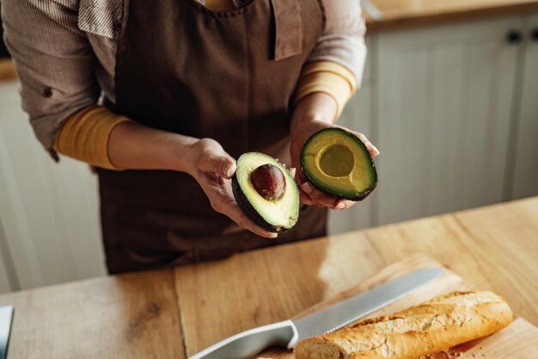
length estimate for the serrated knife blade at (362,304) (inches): 7.2
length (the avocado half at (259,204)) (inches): 3.7
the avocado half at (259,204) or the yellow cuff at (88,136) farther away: yellow cuff
